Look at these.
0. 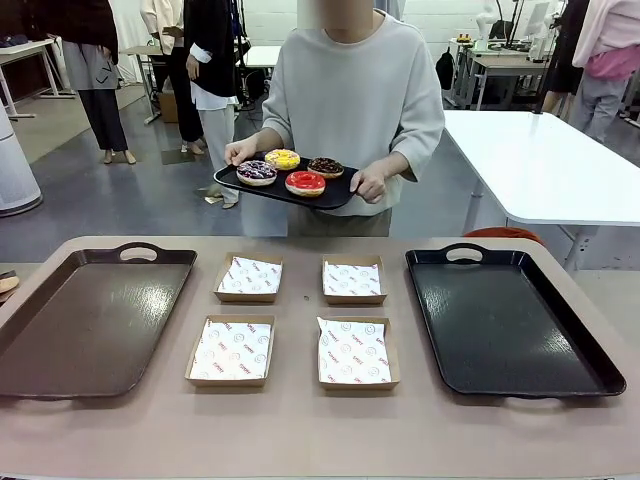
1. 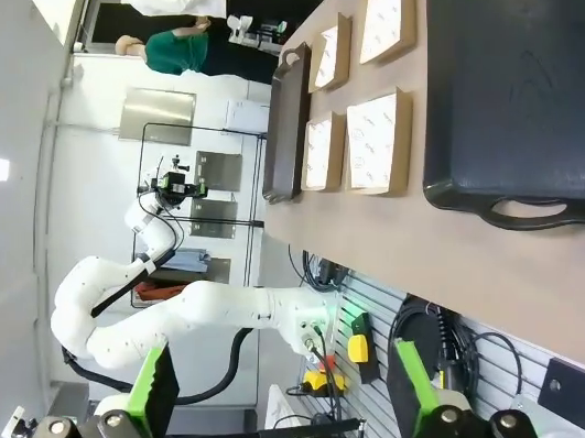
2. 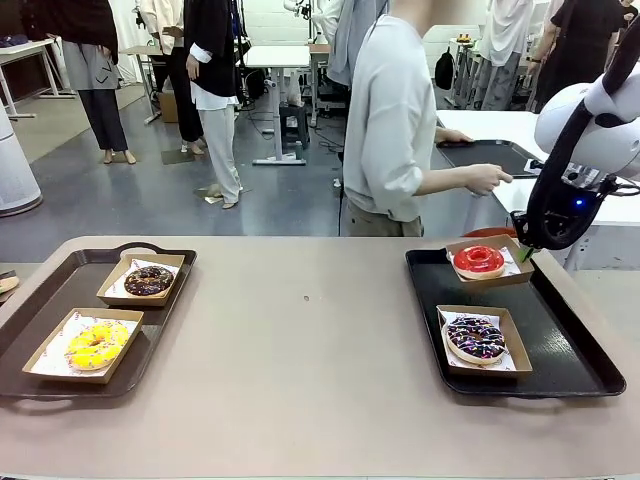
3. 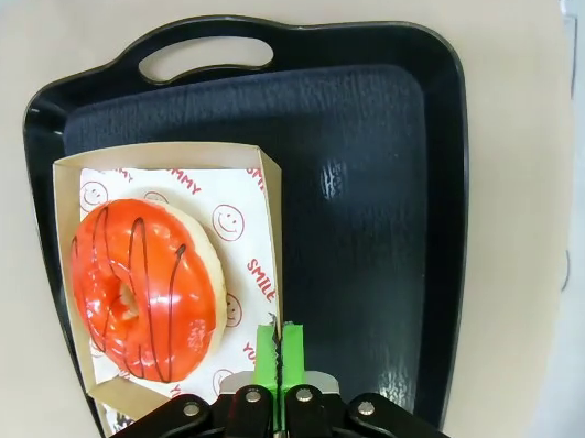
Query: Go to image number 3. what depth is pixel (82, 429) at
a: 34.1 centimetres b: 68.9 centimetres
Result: a
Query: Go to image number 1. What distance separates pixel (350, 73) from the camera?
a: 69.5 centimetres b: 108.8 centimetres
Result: a
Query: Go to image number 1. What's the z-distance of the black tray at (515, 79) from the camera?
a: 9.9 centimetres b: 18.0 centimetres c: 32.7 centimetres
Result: c
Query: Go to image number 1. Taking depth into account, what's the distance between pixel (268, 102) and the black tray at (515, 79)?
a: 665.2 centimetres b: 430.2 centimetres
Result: b
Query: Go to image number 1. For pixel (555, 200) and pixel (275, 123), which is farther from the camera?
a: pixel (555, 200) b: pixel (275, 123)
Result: b
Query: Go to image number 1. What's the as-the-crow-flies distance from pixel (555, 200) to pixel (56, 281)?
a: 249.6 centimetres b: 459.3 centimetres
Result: b
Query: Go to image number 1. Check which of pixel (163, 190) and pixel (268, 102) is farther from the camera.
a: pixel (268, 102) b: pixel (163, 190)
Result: a
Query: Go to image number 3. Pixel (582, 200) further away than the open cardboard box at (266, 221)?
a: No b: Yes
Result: b
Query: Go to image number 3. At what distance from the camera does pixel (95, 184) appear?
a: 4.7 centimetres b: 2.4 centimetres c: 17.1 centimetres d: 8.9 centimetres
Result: c
